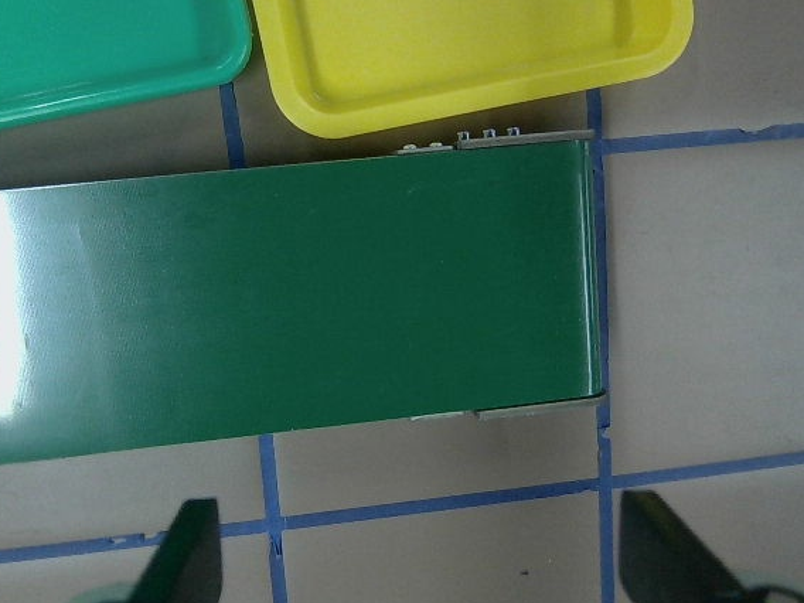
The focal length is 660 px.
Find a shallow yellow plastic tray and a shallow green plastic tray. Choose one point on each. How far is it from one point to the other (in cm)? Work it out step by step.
Shallow yellow plastic tray: at (463, 3), depth ~ 41.7 cm
Shallow green plastic tray: at (51, 17), depth ~ 39.6 cm
Offset across the image ~ 25.2 cm
Depth offset = 41.7 - 39.6 = 2.1 cm
Distance = sqrt(offset across the image**2 + depth offset**2) = sqrt(25.2**2 + 2.1**2) = 25.3 cm
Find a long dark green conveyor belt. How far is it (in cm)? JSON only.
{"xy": [252, 313], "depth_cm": 36.5}
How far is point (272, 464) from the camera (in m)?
0.45
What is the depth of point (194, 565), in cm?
12.5
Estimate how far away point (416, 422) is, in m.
0.46
